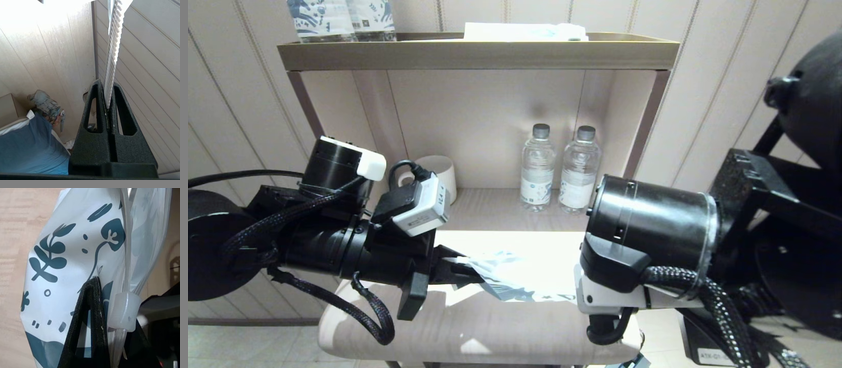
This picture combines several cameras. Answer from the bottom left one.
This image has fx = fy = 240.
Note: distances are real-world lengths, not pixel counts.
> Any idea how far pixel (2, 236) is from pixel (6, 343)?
About 12.4cm, straight-line.
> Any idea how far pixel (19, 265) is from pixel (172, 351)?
About 62.2cm, straight-line.
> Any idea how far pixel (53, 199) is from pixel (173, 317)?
About 63.0cm, straight-line.
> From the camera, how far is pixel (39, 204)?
29.0cm, roughly.
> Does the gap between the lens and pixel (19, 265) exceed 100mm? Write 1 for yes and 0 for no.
1
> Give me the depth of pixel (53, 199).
29.4cm.
